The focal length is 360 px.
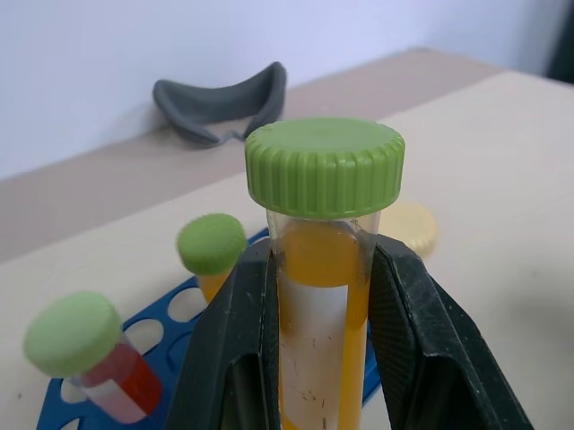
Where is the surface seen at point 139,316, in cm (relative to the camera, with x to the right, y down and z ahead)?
(-10.2, 6.9, 24.2)

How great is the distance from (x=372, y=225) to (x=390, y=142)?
18 millimetres

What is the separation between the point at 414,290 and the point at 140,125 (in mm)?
548

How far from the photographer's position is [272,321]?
7.4 cm

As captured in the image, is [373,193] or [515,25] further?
[515,25]

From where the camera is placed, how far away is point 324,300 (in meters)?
0.081

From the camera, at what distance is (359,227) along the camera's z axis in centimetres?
7.4

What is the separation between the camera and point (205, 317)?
0.217 ft

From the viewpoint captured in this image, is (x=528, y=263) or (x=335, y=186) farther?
(x=528, y=263)

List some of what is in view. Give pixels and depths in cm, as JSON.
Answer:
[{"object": "green screw cap", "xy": [325, 170], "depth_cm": 6.4}]

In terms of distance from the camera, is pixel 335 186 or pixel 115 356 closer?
pixel 335 186

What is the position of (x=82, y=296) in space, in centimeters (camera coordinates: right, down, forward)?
(-9.1, 3.6, 15.6)

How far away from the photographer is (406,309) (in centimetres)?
6.5

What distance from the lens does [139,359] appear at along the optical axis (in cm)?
17.6

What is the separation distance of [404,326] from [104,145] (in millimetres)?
558

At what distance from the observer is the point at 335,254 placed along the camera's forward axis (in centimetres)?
7.6

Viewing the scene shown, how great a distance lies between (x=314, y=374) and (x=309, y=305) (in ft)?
0.075

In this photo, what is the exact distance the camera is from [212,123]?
0.535m
